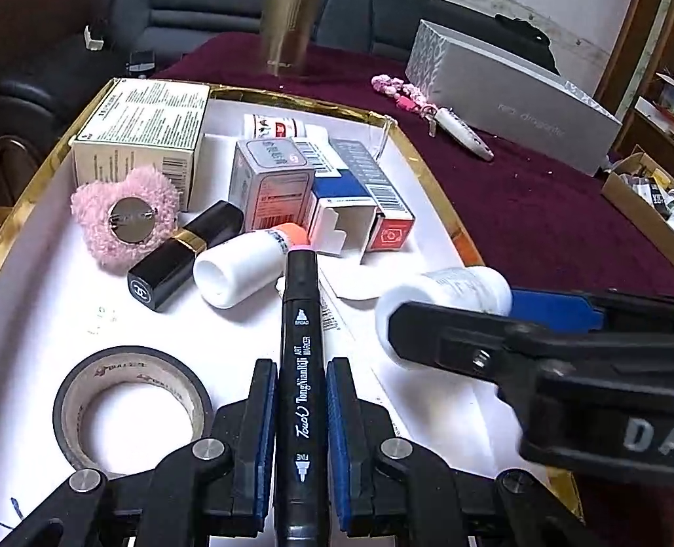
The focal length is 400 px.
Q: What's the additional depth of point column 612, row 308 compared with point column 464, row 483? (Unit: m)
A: 0.059 meters.
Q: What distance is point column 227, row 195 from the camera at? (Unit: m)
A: 0.241 meters.
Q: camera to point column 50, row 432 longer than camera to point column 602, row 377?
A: Yes.
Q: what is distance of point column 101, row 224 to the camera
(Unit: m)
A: 0.161 meters.
